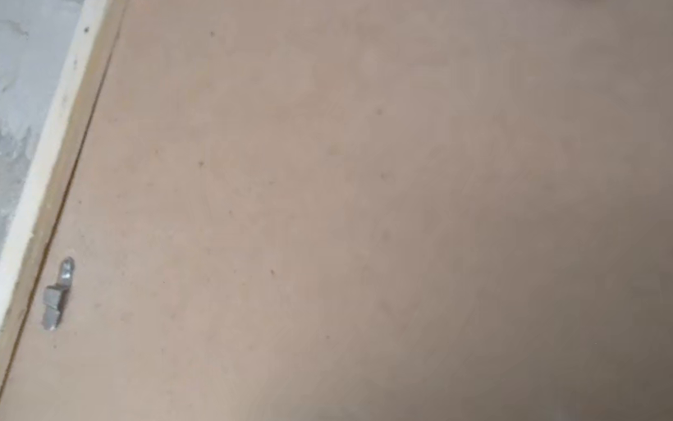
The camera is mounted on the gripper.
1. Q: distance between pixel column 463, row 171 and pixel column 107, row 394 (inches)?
approximately 4.4 inches
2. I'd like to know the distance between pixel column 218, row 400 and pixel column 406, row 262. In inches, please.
approximately 2.2 inches
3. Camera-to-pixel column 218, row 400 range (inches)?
approximately 5.2 inches
